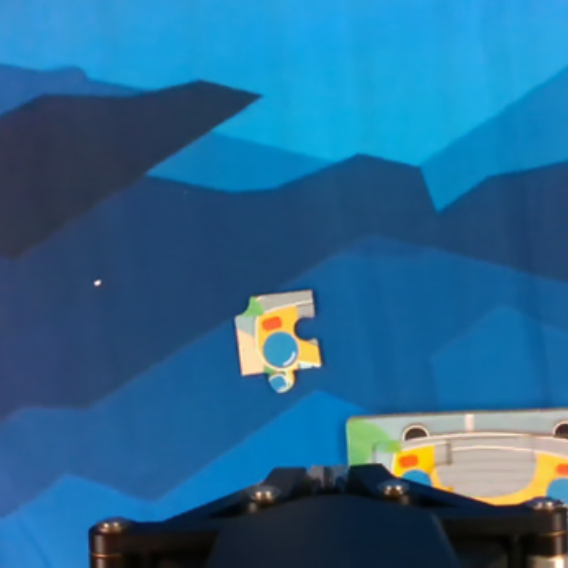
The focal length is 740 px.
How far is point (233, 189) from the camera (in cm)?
36.4
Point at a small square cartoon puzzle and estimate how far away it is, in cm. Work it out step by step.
Location: (277, 354)
Opposite edges: (272, 295), (284, 391)
Span in pixels = sqrt((284 - 272)^2 + (391 - 295)^2) = 97 px
True span ≈ 5.0 cm
Distance from the camera = focal length * true span / span in pixels = 740 * 5.0 / 97 = 38.1 cm
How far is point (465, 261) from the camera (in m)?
0.37
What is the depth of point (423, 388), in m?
0.38
